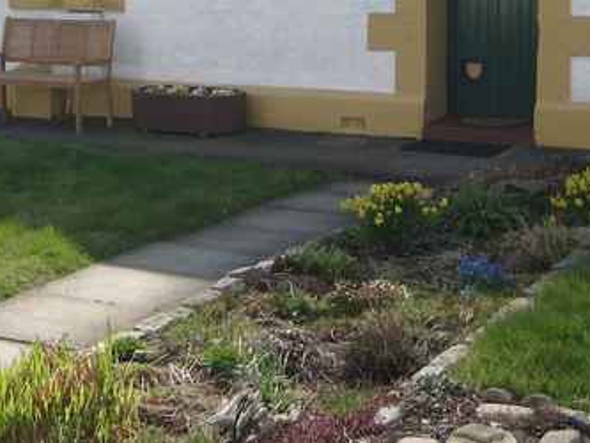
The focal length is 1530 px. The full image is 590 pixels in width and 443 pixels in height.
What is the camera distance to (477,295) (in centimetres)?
744

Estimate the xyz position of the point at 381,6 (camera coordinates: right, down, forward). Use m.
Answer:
(0.72, -1.79, 12.79)

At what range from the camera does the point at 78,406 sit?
212 inches

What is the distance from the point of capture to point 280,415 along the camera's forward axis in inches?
224

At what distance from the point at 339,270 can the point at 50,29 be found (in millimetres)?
7107

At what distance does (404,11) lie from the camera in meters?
12.7

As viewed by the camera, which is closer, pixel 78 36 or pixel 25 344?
pixel 25 344

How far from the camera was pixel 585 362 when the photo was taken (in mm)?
6091

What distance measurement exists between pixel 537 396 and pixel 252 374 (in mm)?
1112

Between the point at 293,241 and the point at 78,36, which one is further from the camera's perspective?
the point at 78,36

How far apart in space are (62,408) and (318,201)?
16.6 ft

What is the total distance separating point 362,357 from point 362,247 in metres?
2.28

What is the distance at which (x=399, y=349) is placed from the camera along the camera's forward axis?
6333mm

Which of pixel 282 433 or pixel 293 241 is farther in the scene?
pixel 293 241

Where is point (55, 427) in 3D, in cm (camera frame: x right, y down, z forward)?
(-83, 72, 532)

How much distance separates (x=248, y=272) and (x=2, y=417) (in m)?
2.69

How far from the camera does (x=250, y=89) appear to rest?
44.5ft

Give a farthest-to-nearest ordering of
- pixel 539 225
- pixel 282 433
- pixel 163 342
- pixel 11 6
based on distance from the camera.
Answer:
pixel 11 6
pixel 539 225
pixel 163 342
pixel 282 433

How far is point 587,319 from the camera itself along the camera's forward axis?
6.69 m

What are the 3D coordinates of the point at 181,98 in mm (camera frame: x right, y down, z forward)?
(-977, -1061, 13201)

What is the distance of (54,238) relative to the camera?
350 inches

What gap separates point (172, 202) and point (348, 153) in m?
2.56

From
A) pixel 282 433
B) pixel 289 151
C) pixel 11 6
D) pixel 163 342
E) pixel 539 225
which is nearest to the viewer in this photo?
pixel 282 433
